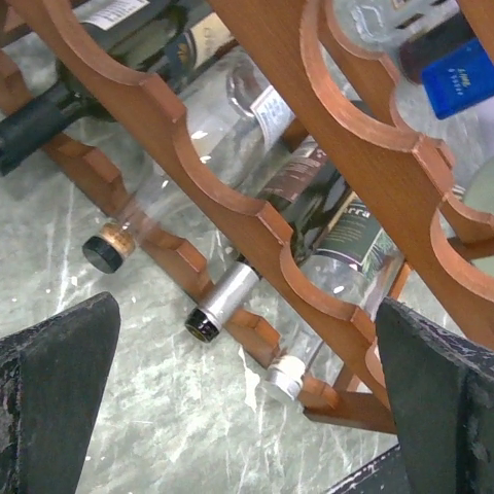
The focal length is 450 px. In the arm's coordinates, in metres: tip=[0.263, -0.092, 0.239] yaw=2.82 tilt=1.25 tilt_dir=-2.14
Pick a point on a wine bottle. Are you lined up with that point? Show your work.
Wine bottle: at (239, 113)
Where the gripper would land if lowered straight down: (72, 340)
Error right in the image ≈ 0.086 m
Error up in the image ≈ 0.181 m
Image right, in the arm's axes = (cos(yaw), sin(yaw)) = (cos(2.82), sin(2.82)) = (-0.949, 0.316)
Image up, in the arm's axes = (-sin(yaw), cos(yaw)) = (-0.316, -0.949)
Move = error right × image right + error up × image up = 0.086 × (-0.949, 0.316) + 0.181 × (-0.316, -0.949) = (-0.139, -0.145) m
Target = tip + move = (0.263, -0.092) + (-0.139, -0.145) = (0.124, -0.237) m
Length of the move = √((-0.139)² + (-0.145)²) = 0.201 m
Lined up (within 0.02 m)? 0.201 ≥ 0.02, so no
